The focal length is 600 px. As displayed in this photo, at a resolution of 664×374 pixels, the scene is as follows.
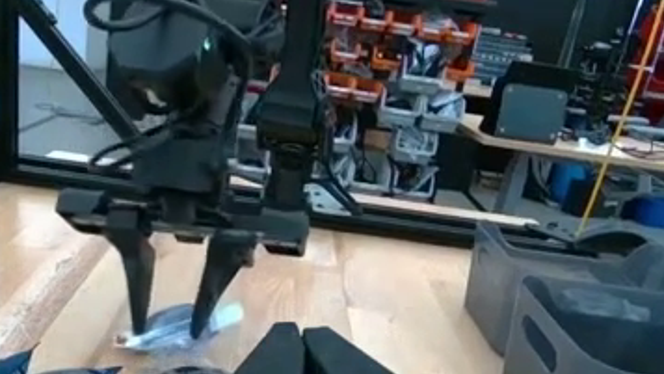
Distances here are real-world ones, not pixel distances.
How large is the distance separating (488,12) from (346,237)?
173.5cm

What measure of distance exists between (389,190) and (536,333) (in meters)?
1.962

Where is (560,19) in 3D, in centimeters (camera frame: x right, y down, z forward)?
(153.2, -112.9, 450.6)

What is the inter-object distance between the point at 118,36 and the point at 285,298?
27.2 cm

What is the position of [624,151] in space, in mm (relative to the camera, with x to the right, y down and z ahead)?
(1064, -121, 2427)

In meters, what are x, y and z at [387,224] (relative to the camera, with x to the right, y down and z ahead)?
(0.064, 0.046, 0.744)

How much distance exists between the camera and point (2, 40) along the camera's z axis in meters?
0.645

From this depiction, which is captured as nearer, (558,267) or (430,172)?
(558,267)

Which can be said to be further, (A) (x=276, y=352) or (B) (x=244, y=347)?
(B) (x=244, y=347)

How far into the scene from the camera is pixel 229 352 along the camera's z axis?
42.9 cm

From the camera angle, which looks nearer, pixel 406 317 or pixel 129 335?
pixel 129 335

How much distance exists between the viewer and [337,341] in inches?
3.66

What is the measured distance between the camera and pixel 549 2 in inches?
177.05

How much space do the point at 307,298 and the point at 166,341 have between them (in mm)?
160

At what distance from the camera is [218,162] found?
0.386 metres

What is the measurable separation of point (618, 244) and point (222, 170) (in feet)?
1.802

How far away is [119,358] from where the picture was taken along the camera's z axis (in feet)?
1.285

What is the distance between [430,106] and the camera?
2317 mm

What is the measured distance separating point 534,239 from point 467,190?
2.990m

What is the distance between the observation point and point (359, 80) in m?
2.314

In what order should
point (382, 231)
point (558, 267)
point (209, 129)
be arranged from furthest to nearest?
1. point (382, 231)
2. point (558, 267)
3. point (209, 129)

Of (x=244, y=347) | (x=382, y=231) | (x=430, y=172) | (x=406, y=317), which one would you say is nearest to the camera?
(x=244, y=347)

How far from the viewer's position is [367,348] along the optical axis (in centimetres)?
47.4
